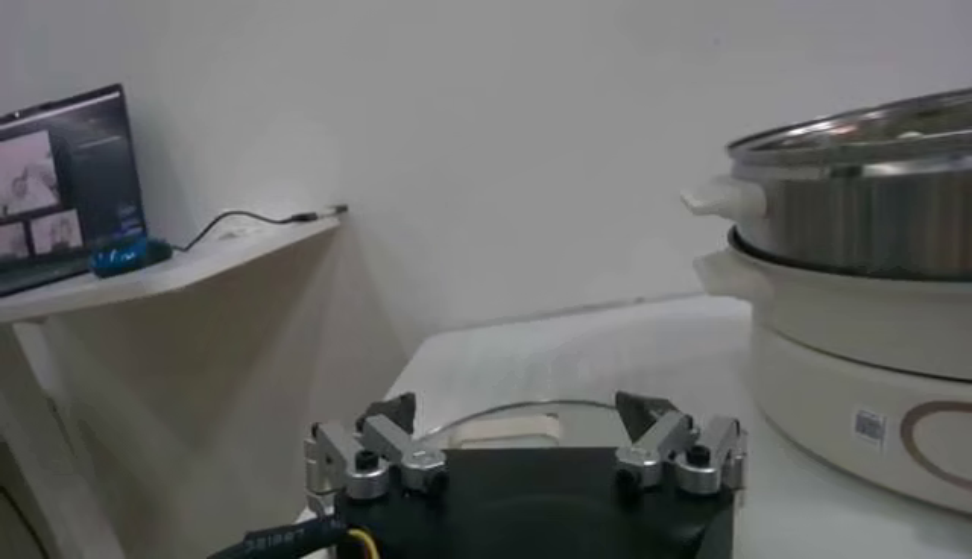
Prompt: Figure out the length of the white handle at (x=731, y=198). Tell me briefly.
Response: Estimated 5.9 cm.

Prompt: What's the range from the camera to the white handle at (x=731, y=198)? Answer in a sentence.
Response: Its depth is about 33.5 cm.

